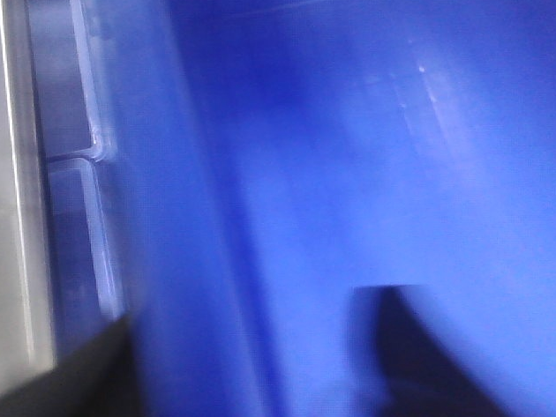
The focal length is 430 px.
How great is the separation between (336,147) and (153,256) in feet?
0.497

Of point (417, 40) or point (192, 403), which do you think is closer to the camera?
point (192, 403)

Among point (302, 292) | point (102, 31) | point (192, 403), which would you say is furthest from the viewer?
point (302, 292)

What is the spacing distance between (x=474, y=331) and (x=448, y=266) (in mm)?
36

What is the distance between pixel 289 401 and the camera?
0.228 metres

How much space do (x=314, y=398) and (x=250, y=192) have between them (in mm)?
118

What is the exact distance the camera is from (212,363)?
0.484 feet

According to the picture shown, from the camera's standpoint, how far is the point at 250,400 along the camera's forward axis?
7.81 inches

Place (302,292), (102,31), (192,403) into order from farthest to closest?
(302,292), (102,31), (192,403)

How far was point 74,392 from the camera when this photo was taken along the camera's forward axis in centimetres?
7.2

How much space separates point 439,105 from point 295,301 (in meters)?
0.157

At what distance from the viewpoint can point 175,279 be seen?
0.516 feet

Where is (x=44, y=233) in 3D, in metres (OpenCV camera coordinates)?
(-0.124, 0.013, 0.229)

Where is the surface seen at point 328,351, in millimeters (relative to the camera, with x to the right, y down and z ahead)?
(27, 76, 236)

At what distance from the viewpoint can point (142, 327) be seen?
95mm

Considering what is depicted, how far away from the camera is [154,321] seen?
4.38 inches

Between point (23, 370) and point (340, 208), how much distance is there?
0.181 meters

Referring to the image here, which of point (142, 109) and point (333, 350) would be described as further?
point (333, 350)

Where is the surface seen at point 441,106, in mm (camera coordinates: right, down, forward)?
(106, -66, 281)

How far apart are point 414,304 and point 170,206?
6.01 inches

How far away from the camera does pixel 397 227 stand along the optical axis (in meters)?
0.259

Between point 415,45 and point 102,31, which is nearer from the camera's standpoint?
point 102,31

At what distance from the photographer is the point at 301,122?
276 mm
